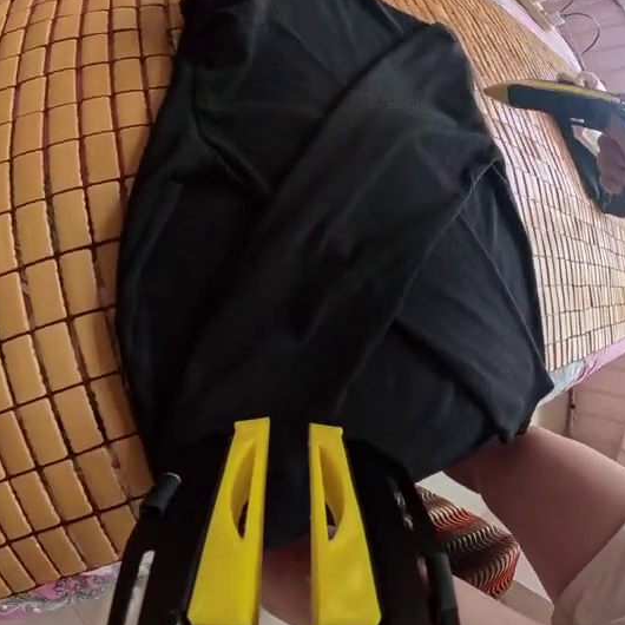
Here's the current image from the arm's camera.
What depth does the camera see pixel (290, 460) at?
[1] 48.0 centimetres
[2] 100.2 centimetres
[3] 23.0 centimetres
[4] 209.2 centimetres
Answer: 3
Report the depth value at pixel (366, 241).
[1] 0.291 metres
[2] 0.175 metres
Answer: 1
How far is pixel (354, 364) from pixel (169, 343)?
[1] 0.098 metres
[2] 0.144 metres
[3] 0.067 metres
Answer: 2
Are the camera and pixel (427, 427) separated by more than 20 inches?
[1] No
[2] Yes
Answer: 1
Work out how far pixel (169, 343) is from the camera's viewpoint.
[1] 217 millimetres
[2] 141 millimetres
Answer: 1
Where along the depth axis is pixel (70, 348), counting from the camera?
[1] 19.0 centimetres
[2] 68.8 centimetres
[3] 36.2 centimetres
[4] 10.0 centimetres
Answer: 1
